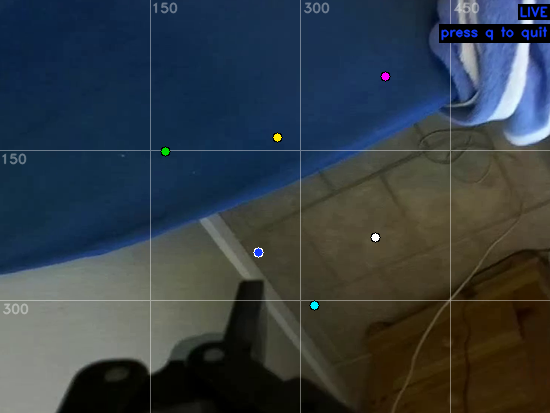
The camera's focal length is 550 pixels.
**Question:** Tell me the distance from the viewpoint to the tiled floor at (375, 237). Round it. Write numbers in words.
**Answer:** one hundred seventy-seven centimetres

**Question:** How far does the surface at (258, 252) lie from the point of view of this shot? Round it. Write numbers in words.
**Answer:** one hundred eighty-eight centimetres

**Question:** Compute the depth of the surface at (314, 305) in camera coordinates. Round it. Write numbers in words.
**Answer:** one hundred ninety-five centimetres

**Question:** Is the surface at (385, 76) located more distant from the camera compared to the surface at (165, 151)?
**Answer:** no

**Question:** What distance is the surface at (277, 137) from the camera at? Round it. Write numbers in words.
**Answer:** sixty-two centimetres

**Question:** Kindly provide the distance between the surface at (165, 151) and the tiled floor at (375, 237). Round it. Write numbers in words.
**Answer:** one hundred twenty-one centimetres

